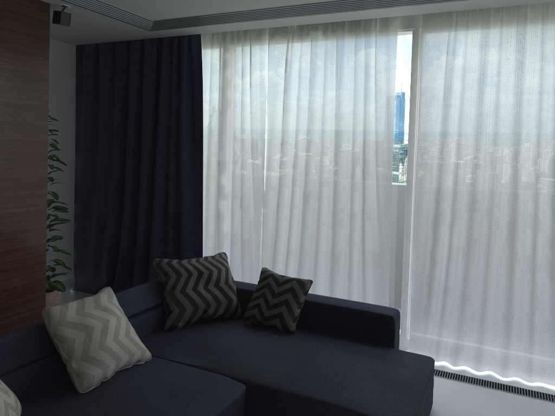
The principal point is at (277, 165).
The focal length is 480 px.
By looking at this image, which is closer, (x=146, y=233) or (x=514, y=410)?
(x=514, y=410)

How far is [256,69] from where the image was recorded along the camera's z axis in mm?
4206

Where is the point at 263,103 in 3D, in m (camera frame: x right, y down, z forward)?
(-0.12, -0.53, 4.15)

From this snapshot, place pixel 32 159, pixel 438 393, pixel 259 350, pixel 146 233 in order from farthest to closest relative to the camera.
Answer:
1. pixel 146 233
2. pixel 32 159
3. pixel 438 393
4. pixel 259 350

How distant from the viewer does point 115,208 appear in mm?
4799

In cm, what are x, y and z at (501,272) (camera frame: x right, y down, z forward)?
(157, 75, 335)

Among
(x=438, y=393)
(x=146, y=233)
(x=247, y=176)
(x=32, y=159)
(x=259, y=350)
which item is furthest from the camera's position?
(x=146, y=233)

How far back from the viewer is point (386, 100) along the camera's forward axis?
3.70m

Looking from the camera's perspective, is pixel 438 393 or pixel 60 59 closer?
pixel 438 393

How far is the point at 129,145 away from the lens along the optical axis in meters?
4.67

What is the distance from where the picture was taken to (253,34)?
4186mm

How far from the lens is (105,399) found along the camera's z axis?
228 cm

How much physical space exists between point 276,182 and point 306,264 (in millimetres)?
743

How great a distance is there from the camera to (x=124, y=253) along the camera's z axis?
473cm

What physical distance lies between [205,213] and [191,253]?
40 centimetres

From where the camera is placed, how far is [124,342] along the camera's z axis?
8.47 ft

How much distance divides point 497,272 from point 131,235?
3303mm

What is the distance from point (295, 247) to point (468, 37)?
2.13m

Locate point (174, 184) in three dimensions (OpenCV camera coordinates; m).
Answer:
(-0.97, 0.18, 4.52)

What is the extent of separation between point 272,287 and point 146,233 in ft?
6.01

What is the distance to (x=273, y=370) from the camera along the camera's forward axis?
264cm

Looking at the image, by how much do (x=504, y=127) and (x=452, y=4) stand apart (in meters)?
0.92

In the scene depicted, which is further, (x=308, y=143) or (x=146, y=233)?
(x=146, y=233)
